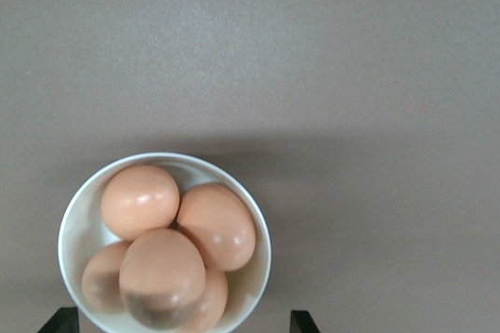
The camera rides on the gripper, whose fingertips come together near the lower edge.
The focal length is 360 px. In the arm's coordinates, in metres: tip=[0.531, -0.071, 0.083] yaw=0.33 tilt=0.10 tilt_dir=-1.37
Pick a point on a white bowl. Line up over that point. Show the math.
White bowl: at (84, 235)
Spot straight below the gripper: (189, 300)
Gap right in the picture ≈ -0.067 m
Gap up in the picture ≈ 0.018 m
Picture right, in the arm's axes = (cos(yaw), sin(yaw)) = (cos(0.33), sin(0.33)) = (0.946, 0.324)
Picture up, in the arm's axes = (-sin(yaw), cos(yaw)) = (-0.324, 0.946)
Move = gap right * picture right + gap up * picture up = -0.067 * (0.946, 0.324) + 0.018 * (-0.324, 0.946) = (-0.069, -0.005) m
Target = tip + move = (0.531, -0.071) + (-0.069, -0.005) = (0.462, -0.076) m
Length of the move = sqrt((-0.069)^2 + (-0.005)^2) = 0.069 m
Lined up already (within 0.02 m)? 0.069 >= 0.02, so no
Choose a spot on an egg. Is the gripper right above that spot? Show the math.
Egg: at (141, 196)
Spot straight below the gripper: (189, 300)
Gap right in the picture ≈ -0.026 m
Gap up in the picture ≈ 0.047 m
Picture right, in the arm's axes = (cos(yaw), sin(yaw)) = (cos(0.33), sin(0.33)) = (0.946, 0.324)
Picture up, in the arm's axes = (-sin(yaw), cos(yaw)) = (-0.324, 0.946)
Move = gap right * picture right + gap up * picture up = -0.026 * (0.946, 0.324) + 0.047 * (-0.324, 0.946) = (-0.040, 0.036) m
Target = tip + move = (0.531, -0.071) + (-0.040, 0.036) = (0.491, -0.035) m
Length of the move = sqrt((-0.040)^2 + 0.036^2) = 0.054 m
Lined up (within 0.02 m)? 0.054 >= 0.02, so no
